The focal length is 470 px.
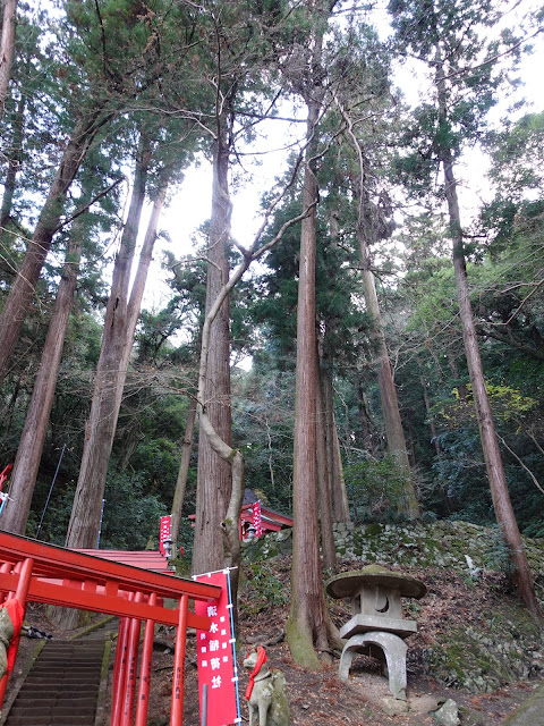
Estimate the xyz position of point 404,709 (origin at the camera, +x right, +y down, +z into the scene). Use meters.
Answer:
(1.42, 3.74, 5.04)

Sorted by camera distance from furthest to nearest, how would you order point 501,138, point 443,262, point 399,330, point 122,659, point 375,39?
point 443,262, point 399,330, point 501,138, point 375,39, point 122,659

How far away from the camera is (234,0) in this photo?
25.0 feet

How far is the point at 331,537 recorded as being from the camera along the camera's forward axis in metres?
9.02

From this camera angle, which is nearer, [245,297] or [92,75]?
[92,75]

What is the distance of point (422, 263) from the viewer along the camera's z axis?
41.8 feet

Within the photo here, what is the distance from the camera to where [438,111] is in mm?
10477

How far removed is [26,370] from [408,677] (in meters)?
10.9

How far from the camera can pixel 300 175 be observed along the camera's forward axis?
10.1 m

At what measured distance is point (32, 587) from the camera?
2.97m

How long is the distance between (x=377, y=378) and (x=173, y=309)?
22.0 ft

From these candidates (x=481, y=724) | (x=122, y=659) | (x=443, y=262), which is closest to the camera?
(x=122, y=659)

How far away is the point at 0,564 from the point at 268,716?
2302mm

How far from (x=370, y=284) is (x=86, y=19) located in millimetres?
9390

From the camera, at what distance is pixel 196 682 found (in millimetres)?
5492

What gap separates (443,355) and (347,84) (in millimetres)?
9019

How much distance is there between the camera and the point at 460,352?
1355 cm

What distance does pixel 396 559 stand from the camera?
9.63 metres

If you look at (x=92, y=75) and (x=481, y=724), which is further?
(x=92, y=75)

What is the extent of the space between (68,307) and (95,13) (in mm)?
5652

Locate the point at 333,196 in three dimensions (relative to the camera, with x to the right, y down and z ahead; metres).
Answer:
(1.36, -3.67, 10.31)

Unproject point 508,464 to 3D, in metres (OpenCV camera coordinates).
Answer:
(7.45, 3.20, 14.73)

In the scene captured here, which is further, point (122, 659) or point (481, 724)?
point (481, 724)
